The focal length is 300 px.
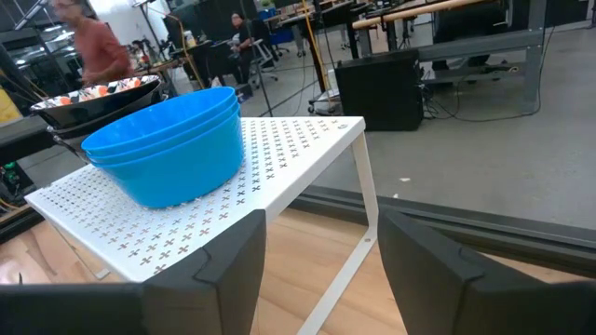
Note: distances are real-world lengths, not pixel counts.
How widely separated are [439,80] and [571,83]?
1079mm

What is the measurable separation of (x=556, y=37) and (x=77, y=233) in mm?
5010

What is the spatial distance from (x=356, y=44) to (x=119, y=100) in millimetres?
3109

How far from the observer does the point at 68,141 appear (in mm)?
287

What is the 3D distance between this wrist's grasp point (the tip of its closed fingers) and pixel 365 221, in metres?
0.28

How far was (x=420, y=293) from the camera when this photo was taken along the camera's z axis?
0.08 m

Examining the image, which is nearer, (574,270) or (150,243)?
(150,243)

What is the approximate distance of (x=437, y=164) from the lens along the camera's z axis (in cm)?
205.1

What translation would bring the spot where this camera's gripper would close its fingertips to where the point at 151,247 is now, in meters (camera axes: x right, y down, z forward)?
(-0.101, 0.031, 0.080)

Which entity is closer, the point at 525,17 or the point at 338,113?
the point at 525,17

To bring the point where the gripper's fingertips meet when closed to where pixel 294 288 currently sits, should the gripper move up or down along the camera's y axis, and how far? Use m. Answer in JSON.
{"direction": "down", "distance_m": 0.108}

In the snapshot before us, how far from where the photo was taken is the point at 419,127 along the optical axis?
2603 millimetres

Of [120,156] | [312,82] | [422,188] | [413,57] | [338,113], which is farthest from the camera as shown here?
[312,82]

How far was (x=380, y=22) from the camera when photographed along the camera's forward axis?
2.56 metres

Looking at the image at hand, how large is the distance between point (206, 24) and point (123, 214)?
4846 millimetres

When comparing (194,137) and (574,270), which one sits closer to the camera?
(194,137)

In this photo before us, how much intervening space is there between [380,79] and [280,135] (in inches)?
92.39

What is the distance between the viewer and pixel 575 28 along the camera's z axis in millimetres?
3704

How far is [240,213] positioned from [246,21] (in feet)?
15.17

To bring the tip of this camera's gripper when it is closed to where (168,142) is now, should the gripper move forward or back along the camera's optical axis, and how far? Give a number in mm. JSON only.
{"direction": "forward", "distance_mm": 82}

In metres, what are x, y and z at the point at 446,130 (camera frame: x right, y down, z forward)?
(1.208, -0.308, 2.410)

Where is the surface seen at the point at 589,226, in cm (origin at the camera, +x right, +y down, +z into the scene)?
(130.7, 25.6, 133.4)

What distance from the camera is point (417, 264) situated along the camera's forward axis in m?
0.08

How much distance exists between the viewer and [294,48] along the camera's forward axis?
7.43 m

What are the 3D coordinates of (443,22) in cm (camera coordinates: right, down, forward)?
(126.5, -125.2, 256.0)

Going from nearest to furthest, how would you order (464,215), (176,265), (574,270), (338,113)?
(176,265) → (574,270) → (464,215) → (338,113)

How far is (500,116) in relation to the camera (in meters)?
2.37
